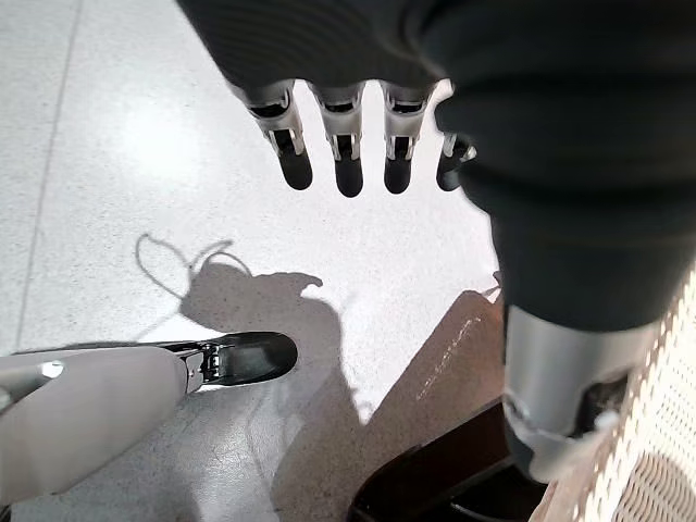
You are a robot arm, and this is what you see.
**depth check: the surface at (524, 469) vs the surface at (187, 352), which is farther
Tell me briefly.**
The surface at (187, 352), by depth.

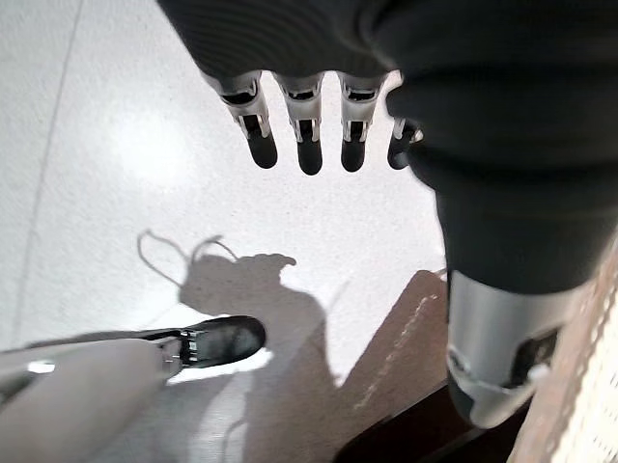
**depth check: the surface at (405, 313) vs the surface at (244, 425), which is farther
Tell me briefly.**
The surface at (405, 313), by depth.

